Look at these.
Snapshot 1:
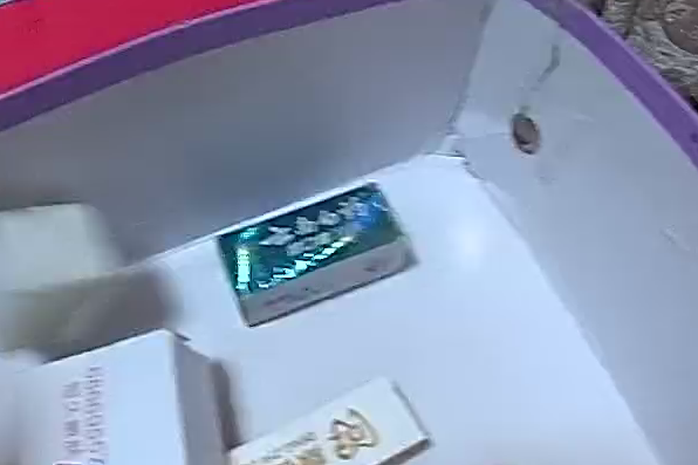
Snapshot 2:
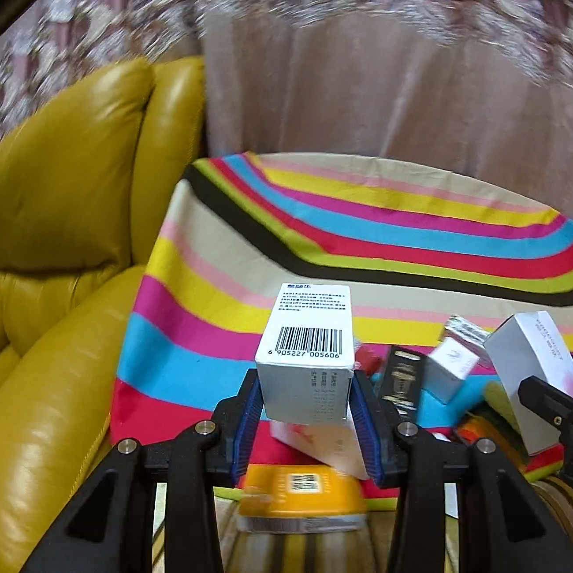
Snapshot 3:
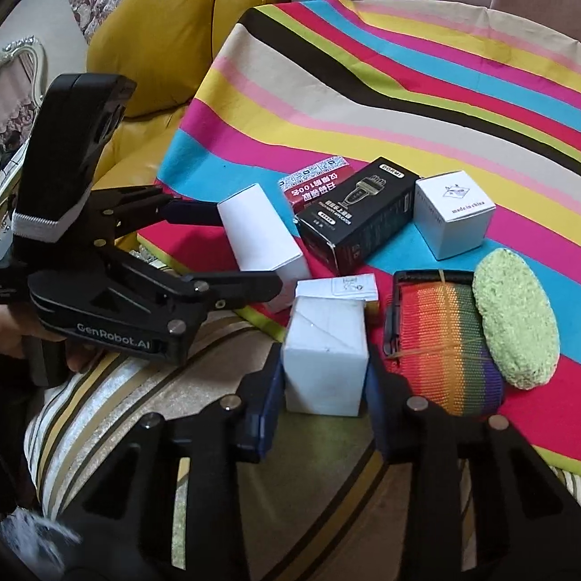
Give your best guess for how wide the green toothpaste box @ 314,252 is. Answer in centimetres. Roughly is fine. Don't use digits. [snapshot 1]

four centimetres

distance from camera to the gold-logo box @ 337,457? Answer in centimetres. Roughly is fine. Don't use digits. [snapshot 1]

twenty-five centimetres

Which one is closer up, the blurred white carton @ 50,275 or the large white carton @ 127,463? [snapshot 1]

the large white carton

